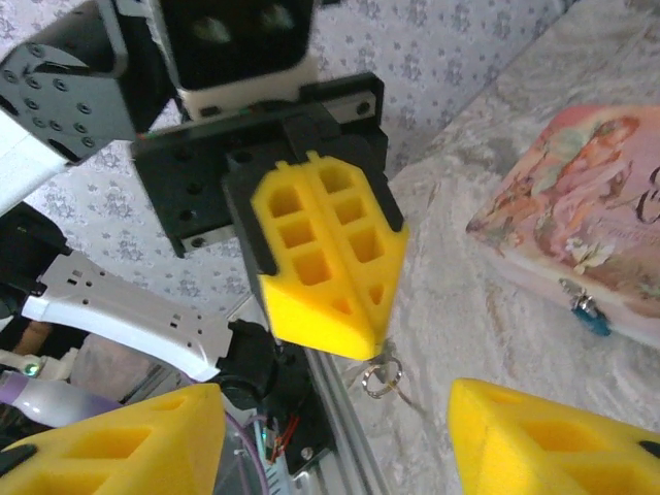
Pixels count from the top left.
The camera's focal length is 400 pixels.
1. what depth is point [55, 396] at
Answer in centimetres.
around 68.4 centimetres
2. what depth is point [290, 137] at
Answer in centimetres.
around 13.7 centimetres
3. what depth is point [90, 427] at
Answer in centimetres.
around 7.1 centimetres
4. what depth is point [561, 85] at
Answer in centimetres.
around 56.9 centimetres
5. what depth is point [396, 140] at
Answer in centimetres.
around 76.3 centimetres
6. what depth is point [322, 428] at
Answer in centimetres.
around 48.2 centimetres
